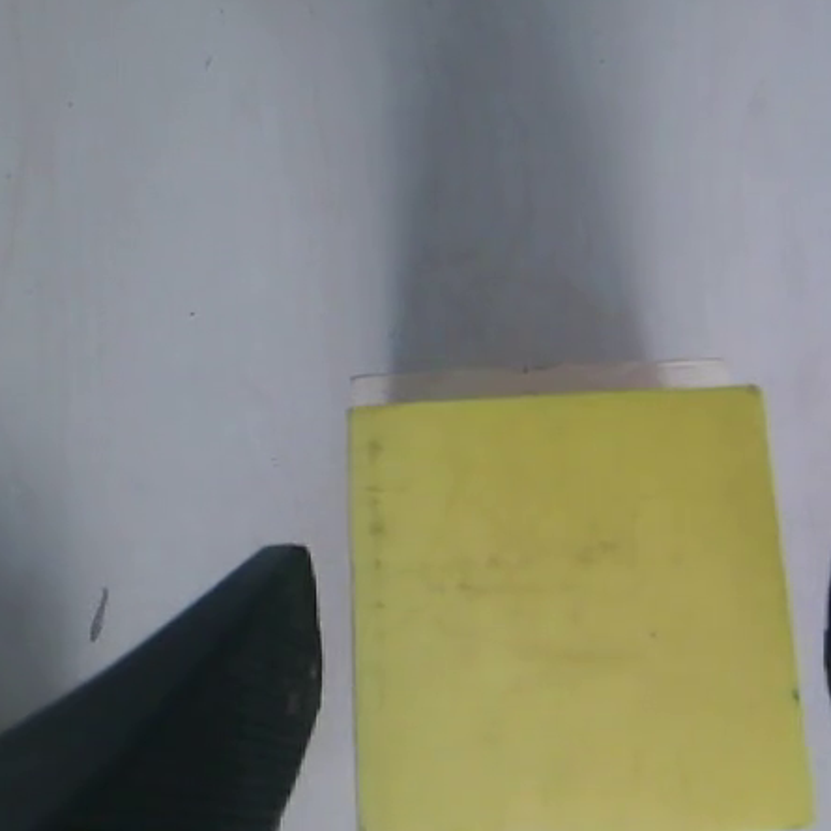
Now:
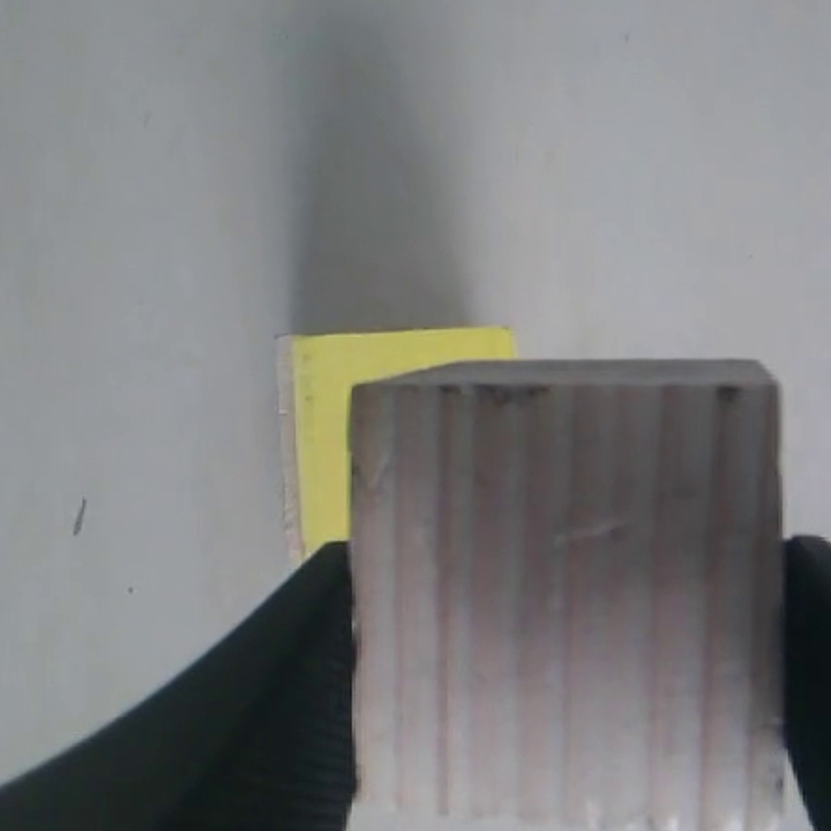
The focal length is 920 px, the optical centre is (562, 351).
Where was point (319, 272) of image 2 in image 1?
[431, 280]
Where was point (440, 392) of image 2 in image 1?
moved
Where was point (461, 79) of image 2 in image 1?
[634, 9]
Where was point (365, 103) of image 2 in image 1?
[501, 45]
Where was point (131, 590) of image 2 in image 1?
hidden
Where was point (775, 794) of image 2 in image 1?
moved
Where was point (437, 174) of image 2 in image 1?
[597, 143]
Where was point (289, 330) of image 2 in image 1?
[383, 365]
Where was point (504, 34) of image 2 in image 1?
out of view
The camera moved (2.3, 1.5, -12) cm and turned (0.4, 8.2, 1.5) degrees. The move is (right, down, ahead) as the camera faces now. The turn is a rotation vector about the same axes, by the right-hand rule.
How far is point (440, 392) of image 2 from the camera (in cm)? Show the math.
Same point in image 1: it moved, so can't triangulate
Depth by eye ≈ 9.9 cm
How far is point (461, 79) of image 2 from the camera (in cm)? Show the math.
Same point in image 1: (634, 9)
Lens distortion: small
Corrected for the turn = (634, 9) rotated by (-0.4, -8.2, -1.5) degrees = (493, 16)
Shift in y = 16 - 79 = -63 px
Pixels from centre = 16 - 351 = -335 px
Depth = (focal length × move down - pixels from centre × move ahead) / shift = (920 × 1.5 - (-335) × (-12)) / (-63) = (1380 - 4020) / (-63) = -2640 / (-63) = 41.9 cm
